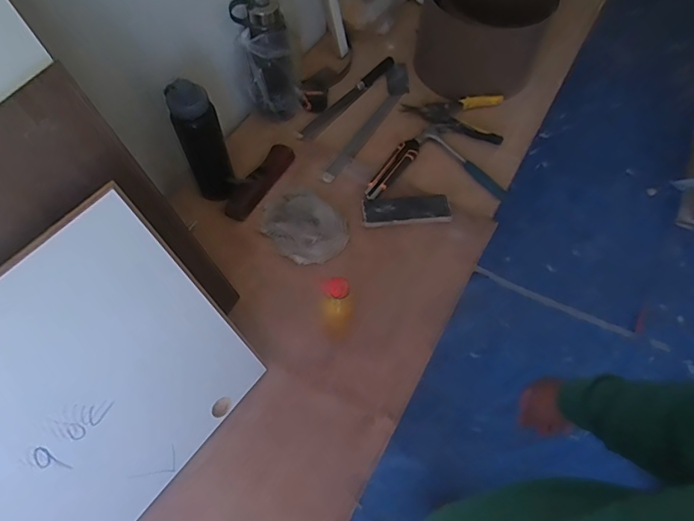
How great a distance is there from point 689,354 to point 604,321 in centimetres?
26.8

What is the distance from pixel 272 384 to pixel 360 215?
37.3cm

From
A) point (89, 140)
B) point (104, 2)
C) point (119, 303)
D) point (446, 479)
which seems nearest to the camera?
point (89, 140)

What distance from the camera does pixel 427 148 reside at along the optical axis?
104.6 centimetres

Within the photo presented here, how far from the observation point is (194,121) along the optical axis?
80.0 cm

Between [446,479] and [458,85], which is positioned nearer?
[458,85]

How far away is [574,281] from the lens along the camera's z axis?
1556 millimetres

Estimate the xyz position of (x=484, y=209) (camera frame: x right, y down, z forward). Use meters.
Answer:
(0.294, -0.109, 0.992)

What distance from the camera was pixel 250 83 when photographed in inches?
39.44

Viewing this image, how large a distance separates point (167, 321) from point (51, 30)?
0.504 metres

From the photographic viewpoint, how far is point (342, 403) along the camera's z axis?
2.540ft

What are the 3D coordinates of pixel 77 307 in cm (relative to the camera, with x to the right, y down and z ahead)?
(-37.2, 6.4, 63.8)

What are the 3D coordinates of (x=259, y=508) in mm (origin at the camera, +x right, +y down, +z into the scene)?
(-133, 377, 696)

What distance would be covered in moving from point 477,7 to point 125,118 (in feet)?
2.600

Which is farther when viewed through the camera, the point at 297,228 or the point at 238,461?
the point at 297,228

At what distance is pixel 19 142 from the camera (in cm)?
49.0

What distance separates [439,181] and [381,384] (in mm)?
473

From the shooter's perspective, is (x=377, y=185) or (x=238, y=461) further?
(x=377, y=185)

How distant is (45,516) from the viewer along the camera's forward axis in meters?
0.601

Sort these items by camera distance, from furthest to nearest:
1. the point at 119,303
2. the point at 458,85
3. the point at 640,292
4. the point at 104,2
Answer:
1. the point at 640,292
2. the point at 458,85
3. the point at 104,2
4. the point at 119,303

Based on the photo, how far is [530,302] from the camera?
5.073 feet

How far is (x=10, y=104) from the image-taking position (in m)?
0.474

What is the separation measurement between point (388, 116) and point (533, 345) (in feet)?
2.867
